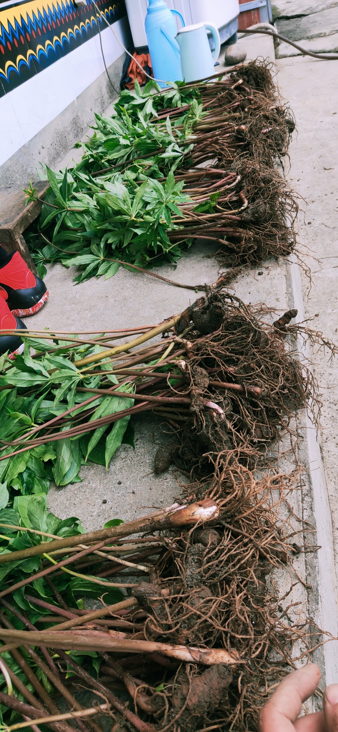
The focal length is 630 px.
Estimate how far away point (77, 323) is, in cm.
142.5
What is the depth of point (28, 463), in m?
1.077
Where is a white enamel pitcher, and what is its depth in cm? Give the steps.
Pixel: (197, 50)
Edge pixels: (196, 80), (199, 23)
Size in the image = √((199 - 196)² + (80 - 23)²) = 57 px
True size ≈ 20.2 cm
Distance = focal length · true size / size in the image = 630 · 20.2 / 57 = 223.3 cm
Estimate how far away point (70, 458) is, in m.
1.092
